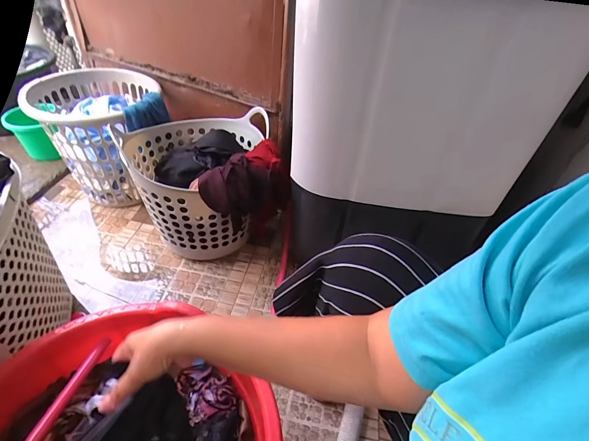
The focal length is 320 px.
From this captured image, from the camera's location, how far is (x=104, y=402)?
36.4 centimetres

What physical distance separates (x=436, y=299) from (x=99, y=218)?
1.121 meters

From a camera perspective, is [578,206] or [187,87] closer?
[578,206]

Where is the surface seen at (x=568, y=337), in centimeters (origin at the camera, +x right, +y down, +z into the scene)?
(14.9, 6.4, 17.5)

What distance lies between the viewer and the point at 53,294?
0.704m

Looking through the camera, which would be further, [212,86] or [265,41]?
[212,86]

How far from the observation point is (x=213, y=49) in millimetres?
1012

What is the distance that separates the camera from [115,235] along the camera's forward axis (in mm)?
1018

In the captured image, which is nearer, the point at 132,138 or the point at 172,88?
the point at 132,138

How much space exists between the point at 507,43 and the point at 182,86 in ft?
2.852

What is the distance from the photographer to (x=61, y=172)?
3.865 ft

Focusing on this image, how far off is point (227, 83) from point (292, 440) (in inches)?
41.61

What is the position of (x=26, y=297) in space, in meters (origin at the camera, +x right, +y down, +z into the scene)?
(-0.491, 0.141, 0.589)

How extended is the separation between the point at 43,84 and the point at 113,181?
335 millimetres

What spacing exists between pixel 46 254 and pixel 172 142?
0.474 metres

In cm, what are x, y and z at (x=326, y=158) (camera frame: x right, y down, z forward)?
(6.6, -12.9, 67.0)

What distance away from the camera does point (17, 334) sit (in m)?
0.566

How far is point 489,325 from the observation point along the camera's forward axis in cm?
22.6

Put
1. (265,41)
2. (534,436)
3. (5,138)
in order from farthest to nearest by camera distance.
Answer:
1. (5,138)
2. (265,41)
3. (534,436)

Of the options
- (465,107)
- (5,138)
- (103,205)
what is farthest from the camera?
(5,138)

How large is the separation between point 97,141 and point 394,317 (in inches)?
37.19

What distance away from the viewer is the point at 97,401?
0.377 m

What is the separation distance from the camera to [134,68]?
1052mm
